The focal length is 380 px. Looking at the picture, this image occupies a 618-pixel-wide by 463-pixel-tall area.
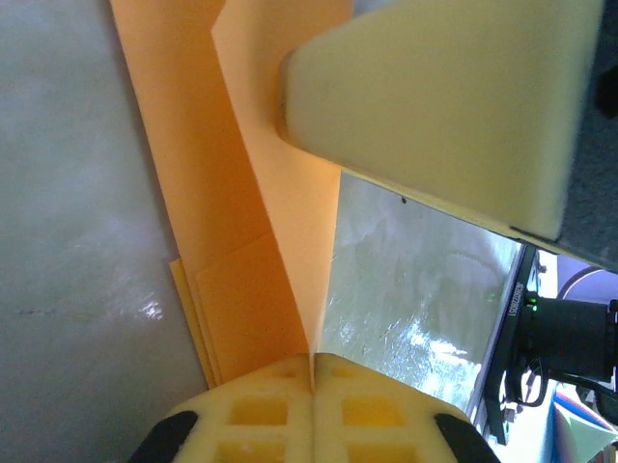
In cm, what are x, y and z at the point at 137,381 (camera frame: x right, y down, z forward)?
(-3.1, 2.7, 6.7)

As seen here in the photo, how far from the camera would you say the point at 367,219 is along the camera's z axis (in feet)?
0.427

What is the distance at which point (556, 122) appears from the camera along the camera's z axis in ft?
0.134

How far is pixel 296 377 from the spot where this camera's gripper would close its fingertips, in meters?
0.019

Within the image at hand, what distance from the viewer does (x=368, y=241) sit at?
13.1 centimetres

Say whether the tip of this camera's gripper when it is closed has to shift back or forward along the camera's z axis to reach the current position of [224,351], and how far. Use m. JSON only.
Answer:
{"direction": "back", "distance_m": 0.017}

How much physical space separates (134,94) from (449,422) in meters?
0.076

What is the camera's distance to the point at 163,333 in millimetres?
71

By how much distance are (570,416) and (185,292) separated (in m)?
0.726

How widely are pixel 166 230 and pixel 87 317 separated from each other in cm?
2.0

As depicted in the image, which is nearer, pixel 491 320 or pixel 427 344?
pixel 427 344

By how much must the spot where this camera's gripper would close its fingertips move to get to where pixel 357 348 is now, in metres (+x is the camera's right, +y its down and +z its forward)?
(0.015, 0.010, 0.033)

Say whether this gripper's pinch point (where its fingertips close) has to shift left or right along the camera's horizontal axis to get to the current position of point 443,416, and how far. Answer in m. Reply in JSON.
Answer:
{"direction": "right", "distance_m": 0.021}

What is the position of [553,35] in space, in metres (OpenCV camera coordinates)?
(0.026, -0.021, 0.040)

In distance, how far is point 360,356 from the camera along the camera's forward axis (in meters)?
0.130

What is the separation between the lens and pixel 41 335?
5.6 centimetres

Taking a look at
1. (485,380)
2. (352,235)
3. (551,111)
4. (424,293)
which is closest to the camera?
(551,111)

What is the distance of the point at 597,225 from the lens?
4.5cm

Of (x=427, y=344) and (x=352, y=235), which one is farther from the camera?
(x=427, y=344)

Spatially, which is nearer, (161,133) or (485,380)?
(161,133)

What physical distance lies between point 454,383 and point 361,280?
0.422 ft

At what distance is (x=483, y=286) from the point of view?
258 mm

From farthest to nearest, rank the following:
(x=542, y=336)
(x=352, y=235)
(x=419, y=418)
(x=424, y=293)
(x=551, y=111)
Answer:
(x=542, y=336), (x=424, y=293), (x=352, y=235), (x=419, y=418), (x=551, y=111)

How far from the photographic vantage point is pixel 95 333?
0.062 meters

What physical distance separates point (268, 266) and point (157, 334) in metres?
0.024

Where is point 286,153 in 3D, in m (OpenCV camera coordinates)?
(-0.004, -0.014, 0.071)

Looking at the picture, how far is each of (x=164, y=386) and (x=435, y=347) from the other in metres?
0.151
